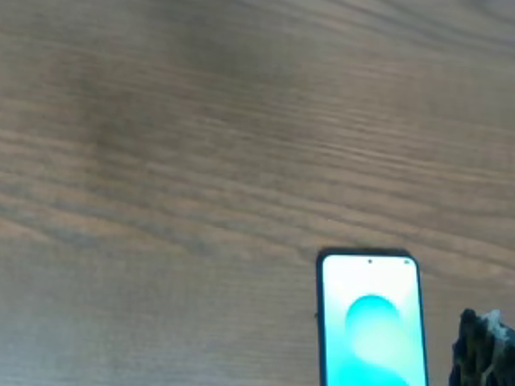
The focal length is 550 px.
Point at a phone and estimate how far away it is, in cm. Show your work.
Pixel: (373, 368)
Edges: (319, 356), (423, 351)
Apparent span = √((423 − 319)² + (356 − 351)²) = 104 px
Actual span ≈ 7.5 cm
Depth = focal length × actual span ÷ apparent span = 550 × 7.5 ÷ 104 = 39.7 cm
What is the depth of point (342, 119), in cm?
42.9
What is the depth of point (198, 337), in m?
0.36
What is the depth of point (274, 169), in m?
0.41
